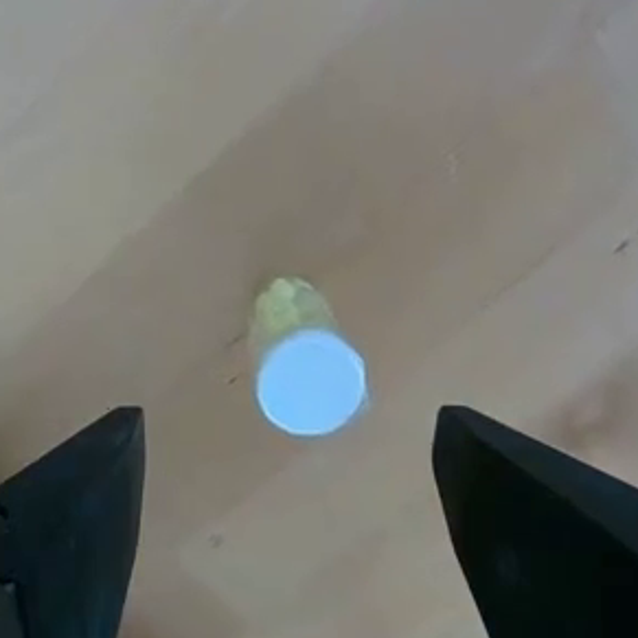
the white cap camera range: 17.8 cm
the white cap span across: 2.7 cm
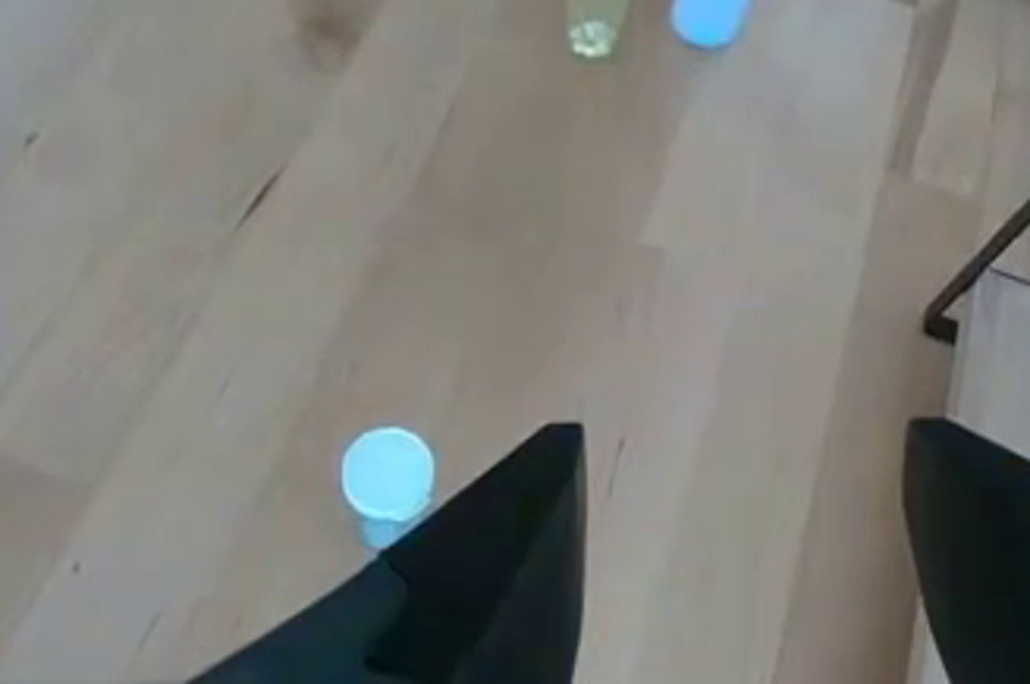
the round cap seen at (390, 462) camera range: 29.8 cm
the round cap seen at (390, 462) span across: 2.6 cm
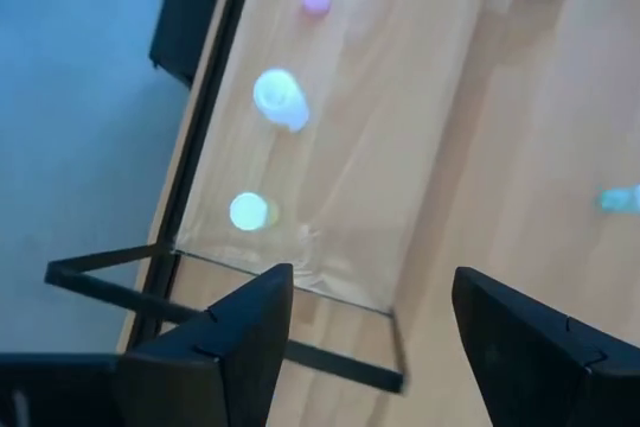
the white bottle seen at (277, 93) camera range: 27.3 cm
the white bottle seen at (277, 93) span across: 3.3 cm
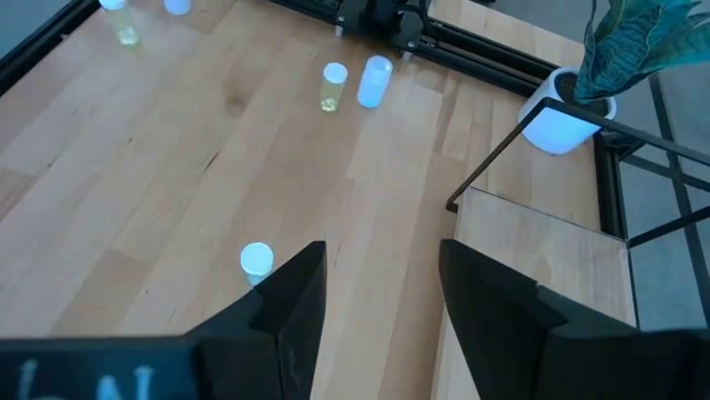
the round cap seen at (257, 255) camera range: 29.8 cm
